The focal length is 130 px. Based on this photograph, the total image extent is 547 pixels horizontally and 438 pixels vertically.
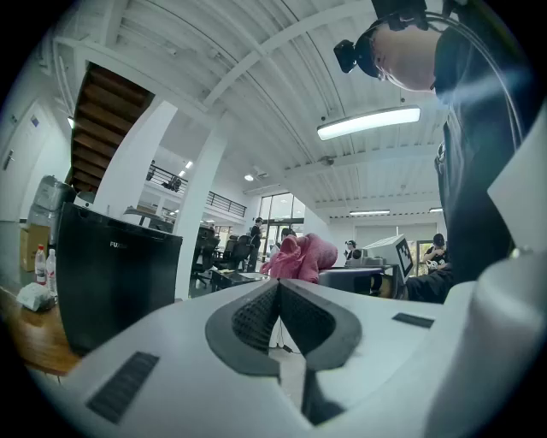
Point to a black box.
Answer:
[112,287]

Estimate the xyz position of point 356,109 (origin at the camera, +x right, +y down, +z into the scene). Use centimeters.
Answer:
(101.8, -133.8, 118.0)

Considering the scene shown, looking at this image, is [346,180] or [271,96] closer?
[271,96]

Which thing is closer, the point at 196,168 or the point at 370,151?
the point at 196,168

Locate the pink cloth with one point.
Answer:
[299, 257]

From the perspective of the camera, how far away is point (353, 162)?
74.57 inches

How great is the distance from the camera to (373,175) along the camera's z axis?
2.320m

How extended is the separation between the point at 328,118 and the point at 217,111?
5.050ft

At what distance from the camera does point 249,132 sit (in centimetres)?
187.1

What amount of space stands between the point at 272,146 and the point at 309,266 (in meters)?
2.420

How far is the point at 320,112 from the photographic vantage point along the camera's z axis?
54.18 inches

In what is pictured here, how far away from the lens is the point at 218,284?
145.1 centimetres

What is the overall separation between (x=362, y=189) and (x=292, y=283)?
366.1cm

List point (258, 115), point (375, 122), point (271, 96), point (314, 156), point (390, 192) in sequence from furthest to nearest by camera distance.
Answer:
point (390, 192), point (314, 156), point (258, 115), point (271, 96), point (375, 122)

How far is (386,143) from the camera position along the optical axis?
1.498m

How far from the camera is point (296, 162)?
250.4cm

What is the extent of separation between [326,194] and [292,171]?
58.83 inches

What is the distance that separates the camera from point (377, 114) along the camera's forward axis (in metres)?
0.904

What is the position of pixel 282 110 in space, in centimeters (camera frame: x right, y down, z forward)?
(9.5, -141.4, 145.7)
